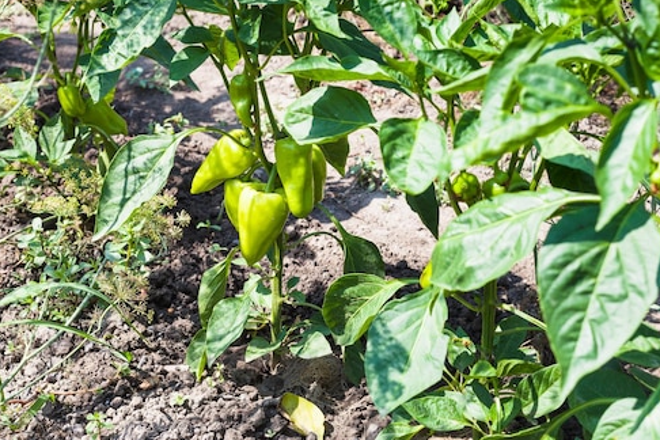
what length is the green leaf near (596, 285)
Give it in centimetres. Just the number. 15.5
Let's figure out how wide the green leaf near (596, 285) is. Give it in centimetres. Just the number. 9.5
